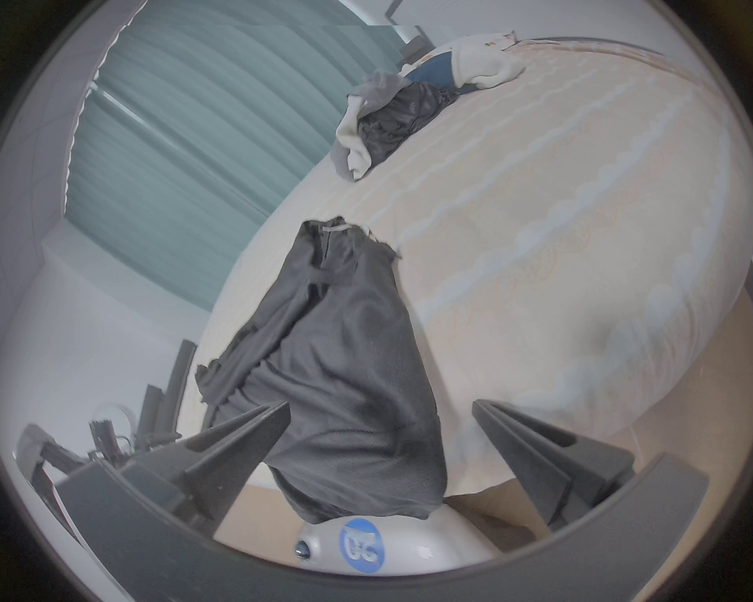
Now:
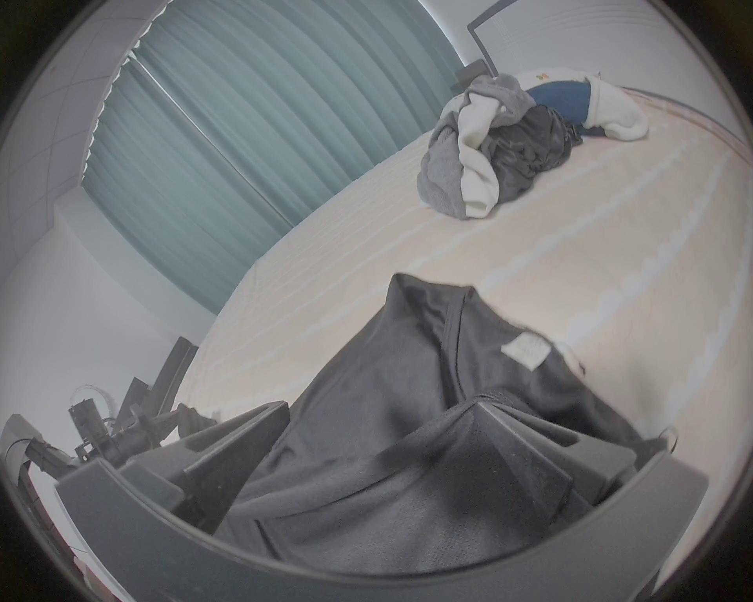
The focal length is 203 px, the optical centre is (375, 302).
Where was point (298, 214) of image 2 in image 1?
[272, 205]
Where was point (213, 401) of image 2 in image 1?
[216, 352]
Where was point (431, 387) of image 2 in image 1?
[307, 261]
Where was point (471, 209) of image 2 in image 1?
[356, 174]
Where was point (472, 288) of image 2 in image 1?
[340, 217]
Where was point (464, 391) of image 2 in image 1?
[323, 261]
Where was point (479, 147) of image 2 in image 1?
[356, 133]
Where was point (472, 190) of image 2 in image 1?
[352, 162]
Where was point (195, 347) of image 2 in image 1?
[196, 345]
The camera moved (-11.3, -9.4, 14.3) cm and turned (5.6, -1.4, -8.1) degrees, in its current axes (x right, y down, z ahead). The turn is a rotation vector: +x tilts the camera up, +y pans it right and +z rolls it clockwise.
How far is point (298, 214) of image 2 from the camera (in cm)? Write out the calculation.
Match in image 1: (272, 205)
Lens distortion: too large to triangulate
Estimated depth ≈ 147.0 cm
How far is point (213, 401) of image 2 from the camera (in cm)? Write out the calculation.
Match in image 1: (216, 352)
Lens distortion: too large to triangulate
Estimated depth ≈ 35.3 cm
